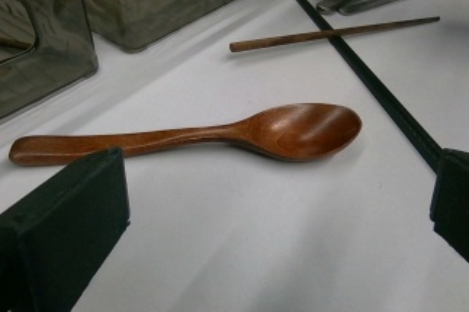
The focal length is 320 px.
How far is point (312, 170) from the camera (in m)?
0.179
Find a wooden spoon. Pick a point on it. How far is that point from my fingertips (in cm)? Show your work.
Where the fingertips would meet: at (278, 158), depth ≈ 11.4 cm
Wooden spoon: at (205, 135), depth ≈ 17.0 cm
Forward = object depth - fingertip depth = 17.0 - 11.4 = 5.6 cm
Right of the fingertips ≈ -3.4 cm
Down from the fingertips ≈ -0.9 cm
Distance = √(forward² + right² + down²) = √(5.6² + (-3.4)² + (-0.9)²) = 6.6 cm
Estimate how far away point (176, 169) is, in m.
0.167
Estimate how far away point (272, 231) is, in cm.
15.1
